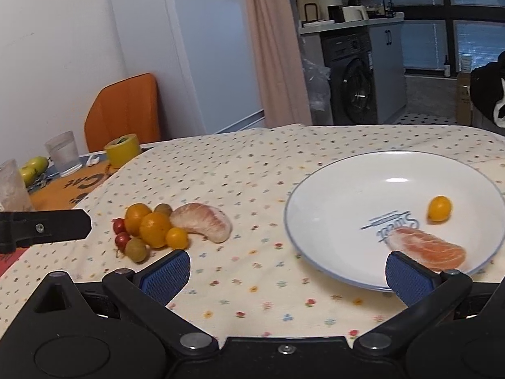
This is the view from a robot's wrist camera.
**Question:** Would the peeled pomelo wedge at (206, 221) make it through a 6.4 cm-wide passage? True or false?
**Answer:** true

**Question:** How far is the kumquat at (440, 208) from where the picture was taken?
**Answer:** Around 26.0 cm.

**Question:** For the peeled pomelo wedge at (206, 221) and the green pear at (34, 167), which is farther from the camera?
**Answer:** It's the green pear.

